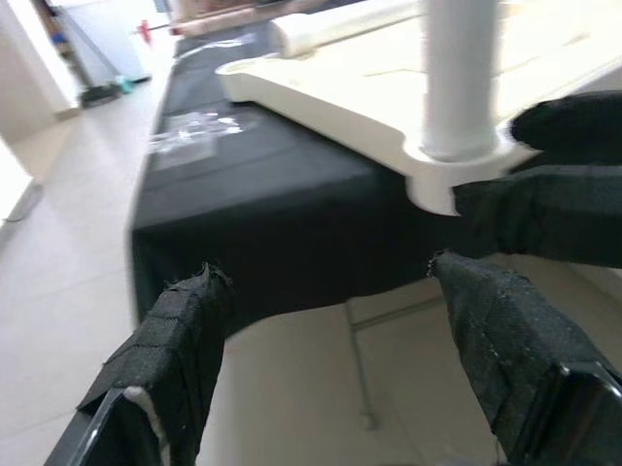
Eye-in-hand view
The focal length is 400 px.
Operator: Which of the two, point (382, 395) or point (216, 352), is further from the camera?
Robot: point (382, 395)
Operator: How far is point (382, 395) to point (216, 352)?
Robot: approx. 77.4 centimeters
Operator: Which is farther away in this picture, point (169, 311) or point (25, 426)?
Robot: point (25, 426)
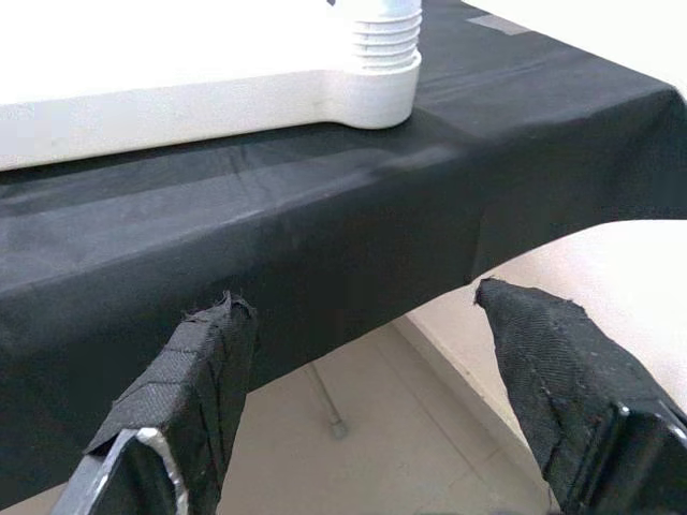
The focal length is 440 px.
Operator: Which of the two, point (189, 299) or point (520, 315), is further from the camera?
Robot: point (189, 299)
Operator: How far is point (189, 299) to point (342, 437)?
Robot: approx. 82.6 centimeters
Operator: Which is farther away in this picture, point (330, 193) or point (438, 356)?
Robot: point (438, 356)
